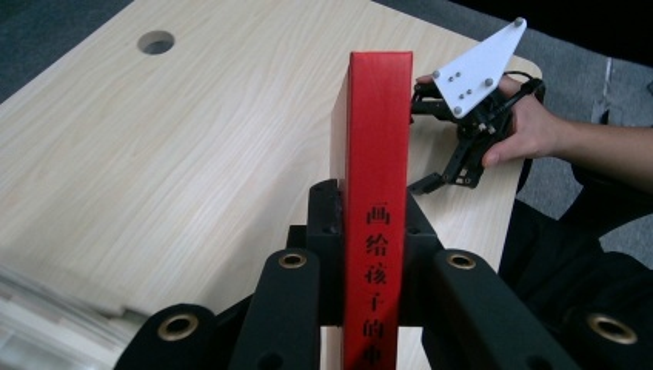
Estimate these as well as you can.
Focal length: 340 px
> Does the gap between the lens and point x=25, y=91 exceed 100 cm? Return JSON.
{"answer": false}
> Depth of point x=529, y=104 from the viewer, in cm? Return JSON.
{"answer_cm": 34.0}
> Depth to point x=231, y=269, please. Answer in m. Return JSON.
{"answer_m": 0.332}
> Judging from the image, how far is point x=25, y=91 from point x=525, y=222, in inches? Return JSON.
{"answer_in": 26.7}
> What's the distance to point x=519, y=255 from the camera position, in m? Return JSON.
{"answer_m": 0.443}
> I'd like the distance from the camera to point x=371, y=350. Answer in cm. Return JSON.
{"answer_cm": 7.6}
